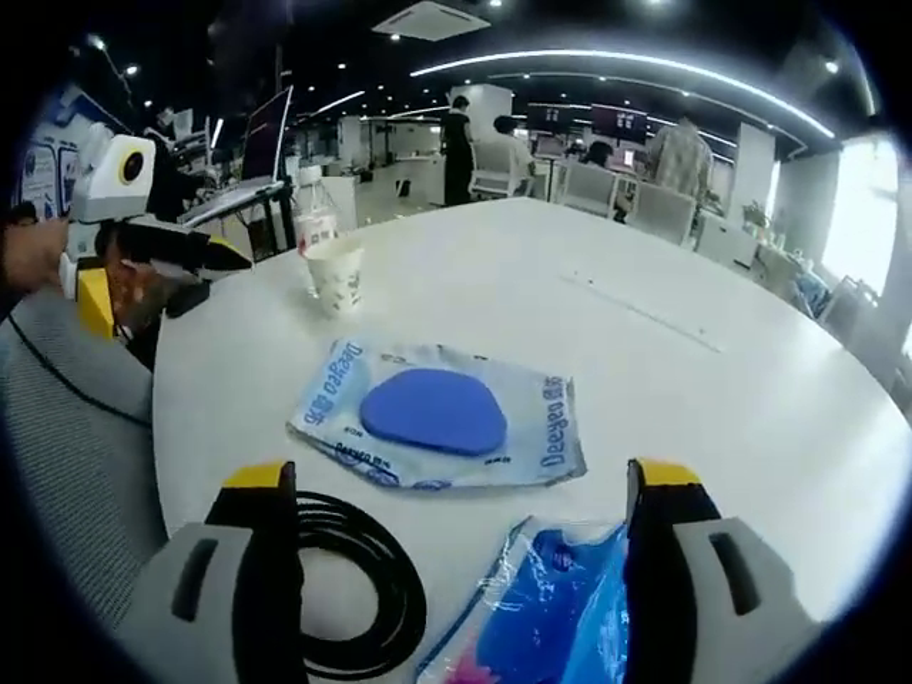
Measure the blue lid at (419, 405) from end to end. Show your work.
Actual size ≈ 11.1 cm
Edges: (368, 394), (507, 424)
Apparent size = √((507 - 368)² + (424 - 394)²) = 142 px
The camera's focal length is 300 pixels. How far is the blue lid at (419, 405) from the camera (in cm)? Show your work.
Distance = focal length × actual size / apparent size = 300 × 11.1 / 142 = 23.5 cm
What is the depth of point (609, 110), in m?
2.153
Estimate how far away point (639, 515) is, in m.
0.070
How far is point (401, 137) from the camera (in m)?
4.684
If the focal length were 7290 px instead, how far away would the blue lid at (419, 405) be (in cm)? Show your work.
Distance = focal length × actual size / apparent size = 7290 × 11.1 / 142 = 569.9 cm
